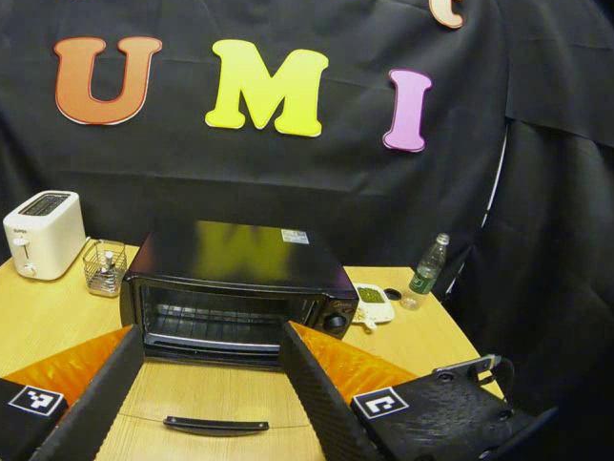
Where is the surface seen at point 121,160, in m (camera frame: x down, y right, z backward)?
(-0.215, -0.503, -0.703)

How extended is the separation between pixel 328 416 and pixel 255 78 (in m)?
0.853

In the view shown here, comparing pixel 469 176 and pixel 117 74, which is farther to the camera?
pixel 469 176

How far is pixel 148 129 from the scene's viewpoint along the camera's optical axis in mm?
700

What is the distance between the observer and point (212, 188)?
2.672 ft

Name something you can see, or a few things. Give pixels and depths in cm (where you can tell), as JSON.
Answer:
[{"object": "black electric oven", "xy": [232, 271], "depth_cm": 41.8}, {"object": "plastic bottle", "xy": [427, 266], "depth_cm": 66.7}, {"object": "white toaster", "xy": [45, 234], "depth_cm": 44.4}, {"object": "dark handle", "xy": [216, 425], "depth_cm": 33.2}, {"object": "small wire basket", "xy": [105, 266]}, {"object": "divided dish", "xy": [372, 303], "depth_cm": 69.5}]

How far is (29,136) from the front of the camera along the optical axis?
54.3 centimetres

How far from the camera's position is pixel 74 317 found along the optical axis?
1.417 ft

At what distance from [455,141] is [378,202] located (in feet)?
1.220

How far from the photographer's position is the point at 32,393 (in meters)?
0.050

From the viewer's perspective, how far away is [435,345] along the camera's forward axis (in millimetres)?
587

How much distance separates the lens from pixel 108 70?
1.931 feet

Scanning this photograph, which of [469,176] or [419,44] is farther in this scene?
[469,176]

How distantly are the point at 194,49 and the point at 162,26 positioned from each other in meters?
0.130

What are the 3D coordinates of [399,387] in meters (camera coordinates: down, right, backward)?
(0.059, 0.035, -0.086)

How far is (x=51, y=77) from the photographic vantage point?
50.9 cm

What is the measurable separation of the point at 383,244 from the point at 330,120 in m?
0.482

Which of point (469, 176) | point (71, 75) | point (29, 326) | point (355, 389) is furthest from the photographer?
point (469, 176)
